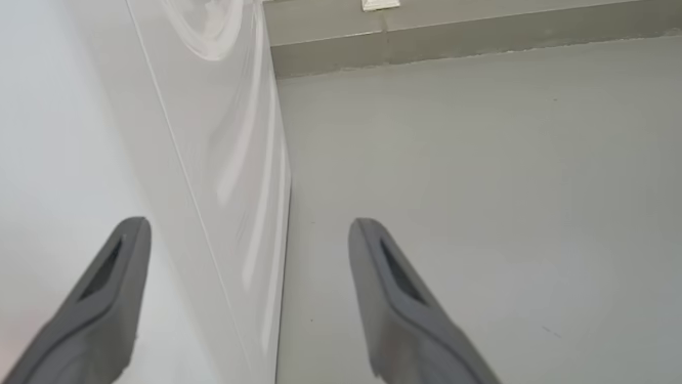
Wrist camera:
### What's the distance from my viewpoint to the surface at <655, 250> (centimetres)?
64.0

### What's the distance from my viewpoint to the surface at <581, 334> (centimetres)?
57.0

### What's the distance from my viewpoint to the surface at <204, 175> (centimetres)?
31.8

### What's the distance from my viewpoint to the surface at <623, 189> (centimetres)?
71.3

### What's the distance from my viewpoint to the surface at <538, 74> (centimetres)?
92.2

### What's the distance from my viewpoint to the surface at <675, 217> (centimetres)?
67.1

